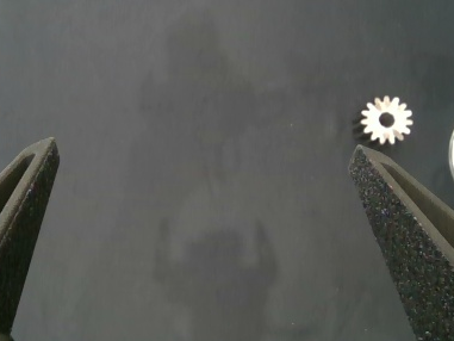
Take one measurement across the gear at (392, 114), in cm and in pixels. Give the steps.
Physical size ~ 5.0 cm
Edges: (370, 134), (406, 103)
Apparent size = sqrt((406 - 370)**2 + (134 - 103)**2) = 48 px
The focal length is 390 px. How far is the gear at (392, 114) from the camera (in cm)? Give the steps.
Distance from the camera = focal length * physical size / apparent size = 390 * 5.0 / 48 = 40.6 cm
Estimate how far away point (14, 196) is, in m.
0.094
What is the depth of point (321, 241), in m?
0.419
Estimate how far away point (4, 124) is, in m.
0.480
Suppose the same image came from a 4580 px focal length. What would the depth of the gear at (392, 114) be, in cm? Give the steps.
Distance from the camera = focal length * physical size / apparent size = 4580 * 5.0 / 48 = 477.1 cm
